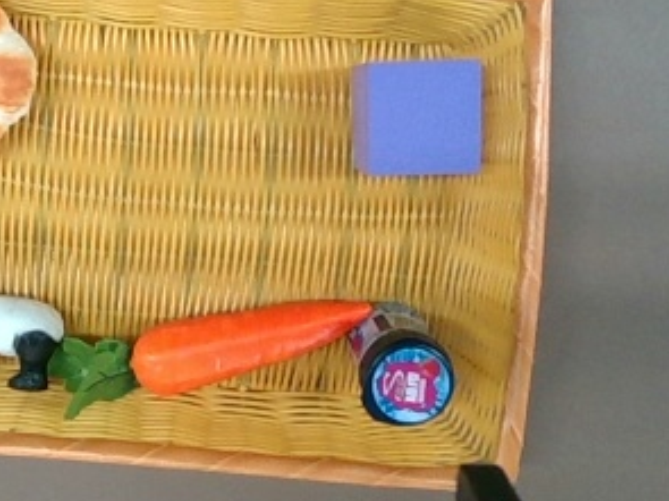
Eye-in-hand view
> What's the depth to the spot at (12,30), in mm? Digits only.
467
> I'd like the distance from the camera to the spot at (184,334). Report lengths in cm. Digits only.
51.1
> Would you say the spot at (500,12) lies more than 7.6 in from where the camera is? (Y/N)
Y.
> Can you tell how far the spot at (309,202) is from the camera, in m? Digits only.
0.530
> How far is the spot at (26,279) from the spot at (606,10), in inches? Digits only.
15.2
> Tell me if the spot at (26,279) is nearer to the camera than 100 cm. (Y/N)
Y.
